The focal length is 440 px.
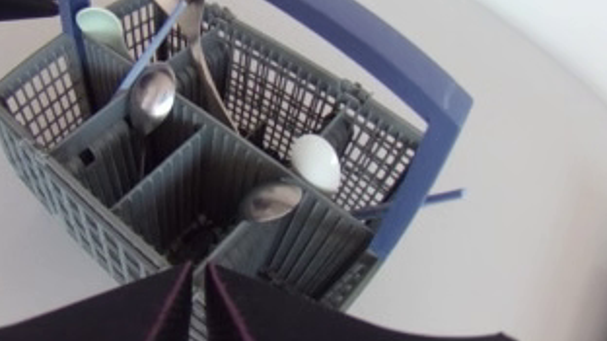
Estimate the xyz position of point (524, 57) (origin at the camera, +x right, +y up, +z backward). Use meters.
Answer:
(0.311, 0.147, -0.543)

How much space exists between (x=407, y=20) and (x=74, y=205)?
17.70 inches

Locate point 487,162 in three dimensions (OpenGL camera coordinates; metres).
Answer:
(0.185, 0.006, -0.415)

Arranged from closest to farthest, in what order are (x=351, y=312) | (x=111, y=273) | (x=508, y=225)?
(x=111, y=273)
(x=351, y=312)
(x=508, y=225)

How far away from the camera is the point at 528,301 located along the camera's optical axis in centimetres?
34.1

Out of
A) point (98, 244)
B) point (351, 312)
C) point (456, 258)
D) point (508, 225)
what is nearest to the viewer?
point (98, 244)

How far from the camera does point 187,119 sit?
9.25 inches

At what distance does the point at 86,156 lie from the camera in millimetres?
223

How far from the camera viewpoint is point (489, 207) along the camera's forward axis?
38.5 centimetres

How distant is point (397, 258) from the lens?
33.7 centimetres

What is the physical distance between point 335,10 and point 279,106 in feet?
0.499

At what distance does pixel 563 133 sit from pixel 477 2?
0.239 metres

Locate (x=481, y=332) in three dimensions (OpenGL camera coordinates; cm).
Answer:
(14.7, -12.5, -31.6)

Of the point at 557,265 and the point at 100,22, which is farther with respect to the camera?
the point at 557,265

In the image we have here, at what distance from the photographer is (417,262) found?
1.111 ft

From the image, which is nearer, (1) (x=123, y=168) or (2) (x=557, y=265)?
(1) (x=123, y=168)

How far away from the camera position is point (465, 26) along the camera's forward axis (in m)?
0.545

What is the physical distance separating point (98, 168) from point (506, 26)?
58.2 centimetres

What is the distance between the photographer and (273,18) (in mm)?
465

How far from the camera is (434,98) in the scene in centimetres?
13.6

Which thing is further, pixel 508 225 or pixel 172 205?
pixel 508 225

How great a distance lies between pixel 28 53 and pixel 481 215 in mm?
463

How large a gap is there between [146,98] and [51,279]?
0.505ft
